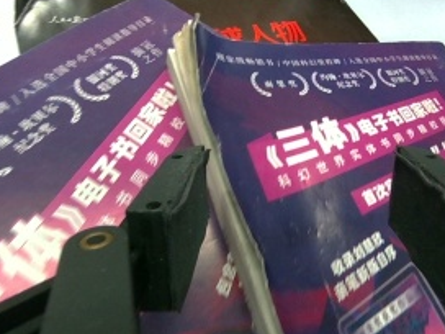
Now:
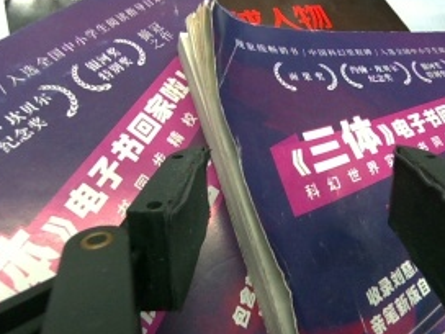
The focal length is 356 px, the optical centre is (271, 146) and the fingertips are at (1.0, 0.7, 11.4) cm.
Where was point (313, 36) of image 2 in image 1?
[287, 49]
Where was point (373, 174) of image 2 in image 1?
[339, 166]
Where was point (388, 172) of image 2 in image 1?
[353, 165]
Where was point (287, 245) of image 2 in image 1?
[260, 225]
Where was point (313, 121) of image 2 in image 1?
[286, 122]
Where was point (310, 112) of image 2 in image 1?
[283, 114]
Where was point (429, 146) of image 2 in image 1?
[391, 142]
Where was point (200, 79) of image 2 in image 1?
[186, 88]
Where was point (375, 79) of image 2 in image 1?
[343, 85]
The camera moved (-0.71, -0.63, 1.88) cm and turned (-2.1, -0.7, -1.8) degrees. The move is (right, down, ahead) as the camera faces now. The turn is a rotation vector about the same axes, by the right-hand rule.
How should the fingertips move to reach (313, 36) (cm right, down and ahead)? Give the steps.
Same point in image 1: (287, 49)
Lens distortion: small
Without the rotation = (287, 49) rotated by (2.1, 0.7, 1.8) degrees = (295, 35)
Shift in x = 295 - 313 = -18 px
Pixels from centre = 295 - 271 = 24 px
Depth = (focal length * move right - pixels from centre * move ahead) / shift = (356 * (-0.71) - 24 * 1.88) / (-18) = (-252.76 - 45.12) / (-18) = -297.88 / (-18) = 16.5 cm
Right of the camera = (x - centre x) * depth / focal length = (313 - 271) * 16.5 / 356 = 1.9 cm
Down from the camera = (y - centre y) * depth / focal length = (36 - 146) * 16.5 / 356 = -5.1 cm
Offset = (right, down, depth) - fingertips = (1.9, -5.1, 16.5) - (1.0, 0.7, 11.4) = (0.9, -5.8, 5.1) cm
If I closed now, would that point be between the fingertips? no
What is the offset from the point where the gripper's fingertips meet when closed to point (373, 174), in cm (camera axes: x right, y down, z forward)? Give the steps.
Same point in image 1: (339, 166)
Lens distortion: small
Without the rotation = (339, 166) rotated by (2.1, 0.7, 1.8) degrees = (343, 155)
Shift in x = 343 - 373 = -30 px
Pixels from centre = 343 - 271 = 72 px
Depth = (focal length * move right - pixels from centre * move ahead) / shift = (356 * (-0.71) - 72 * 1.88) / (-30) = (-252.76 - 135.36) / (-30) = -388.12 / (-30) = 12.9 cm
Right of the camera = (x - centre x) * depth / focal length = (373 - 271) * 12.9 / 356 = 3.7 cm
Down from the camera = (y - centre y) * depth / focal length = (174 - 146) * 12.9 / 356 = 1.0 cm
Offset = (right, down, depth) - fingertips = (3.7, 1.0, 12.9) - (1.0, 0.7, 11.4) = (2.7, 0.3, 1.5) cm
If I closed now, would that point be between the fingertips? maybe
